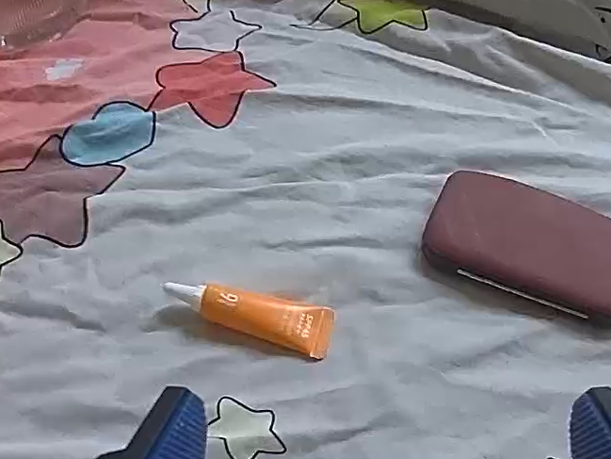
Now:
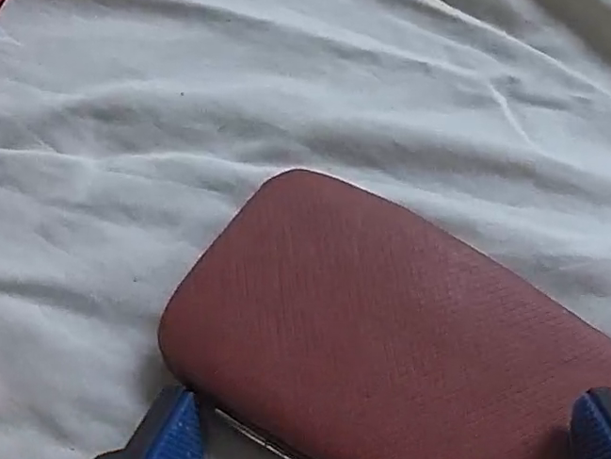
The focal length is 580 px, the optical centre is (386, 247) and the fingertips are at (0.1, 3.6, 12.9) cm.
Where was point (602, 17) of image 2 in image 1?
[584, 74]
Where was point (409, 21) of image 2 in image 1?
[481, 95]
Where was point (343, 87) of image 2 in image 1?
[461, 133]
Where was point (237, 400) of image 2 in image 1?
[471, 263]
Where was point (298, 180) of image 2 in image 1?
[463, 174]
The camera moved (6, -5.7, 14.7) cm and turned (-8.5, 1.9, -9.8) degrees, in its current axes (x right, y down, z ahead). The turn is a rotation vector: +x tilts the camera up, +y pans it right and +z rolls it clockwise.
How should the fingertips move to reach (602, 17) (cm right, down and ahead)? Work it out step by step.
Match in image 1: (584, 74)
Lens distortion: too large to triangulate
Estimated depth: about 19.9 cm
Right of the camera: about 8.3 cm
Down from the camera: about -8.8 cm
From the fingertips = (right, down, depth) - fingertips = (8.3, -8.8, 19.9) - (0.1, 3.6, 12.9) = (8.2, -12.4, 7.0) cm
Between the fingers? no
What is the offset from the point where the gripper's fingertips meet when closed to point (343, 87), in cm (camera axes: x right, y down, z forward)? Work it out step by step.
Match in image 1: (461, 133)
Lens distortion: small
With the camera's turn undone = (461, 133) rotated by (8.5, -1.9, 9.8) degrees = (471, 55)
Disparity in x = 471 - 343 = 128 px
Pixels from centre = 471 - 386 = 85 px
Depth = (focal length * move right - pixels from centre * move ahead) / disparity = (580 * 6 - 85 * 14.7) / 128 = (3480 - 1249.5) / 128 = 2230.5 / 128 = 17.4 cm
Right of the camera: about -1.3 cm
Down from the camera: about -5.0 cm
From the fingertips = (right, down, depth) - fingertips = (-1.3, -5.0, 17.4) - (0.1, 3.6, 12.9) = (-1.4, -8.6, 4.5) cm
Between the fingers? no
